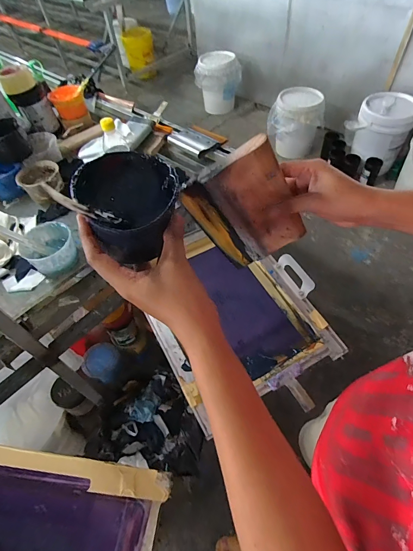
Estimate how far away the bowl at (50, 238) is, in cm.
72.7
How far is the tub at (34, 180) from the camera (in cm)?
88.3
